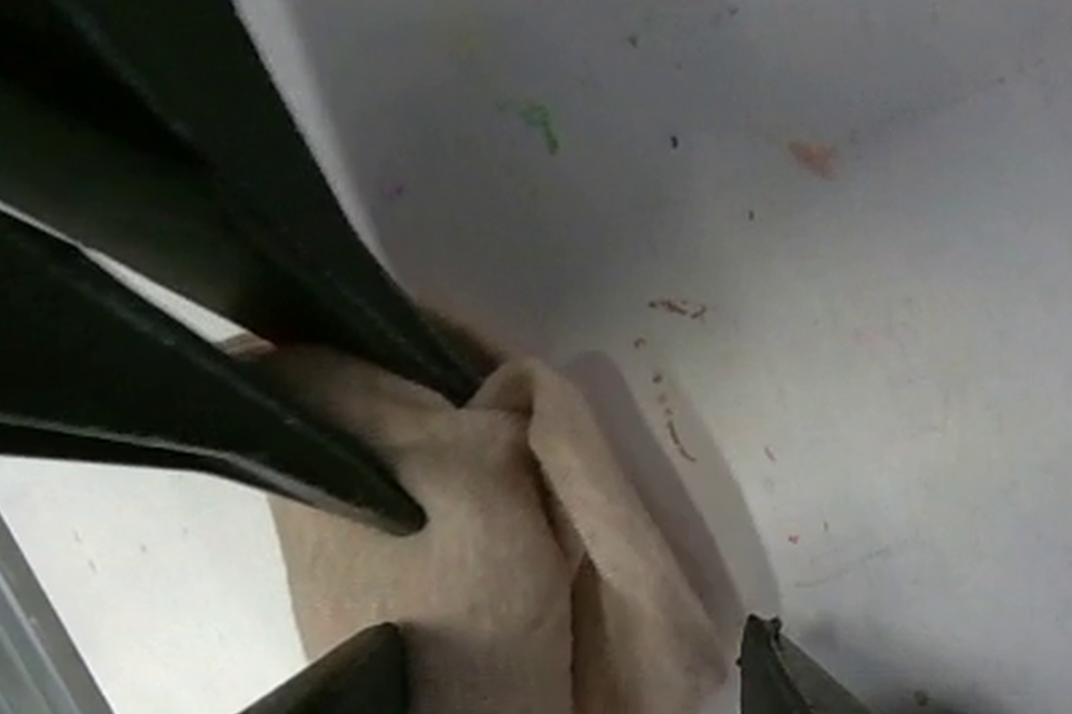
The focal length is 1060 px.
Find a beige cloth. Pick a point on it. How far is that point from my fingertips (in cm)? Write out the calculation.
Where the fingertips would meet: pixel (568, 649), depth ≈ 14.9 cm
Beige cloth: pixel (564, 642), depth ≈ 15.1 cm
Forward = object depth - fingertip depth = 15.1 - 14.9 = 0.2 cm
Right of the fingertips ≈ -0.1 cm
Down from the fingertips ≈ -0.1 cm
Total distance = √(forward² + right² + down²) = √(0.2² + (-0.1)² + (-0.1)²) = 0.2 cm
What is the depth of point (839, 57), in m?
0.117
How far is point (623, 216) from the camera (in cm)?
14.0
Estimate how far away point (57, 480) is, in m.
0.257
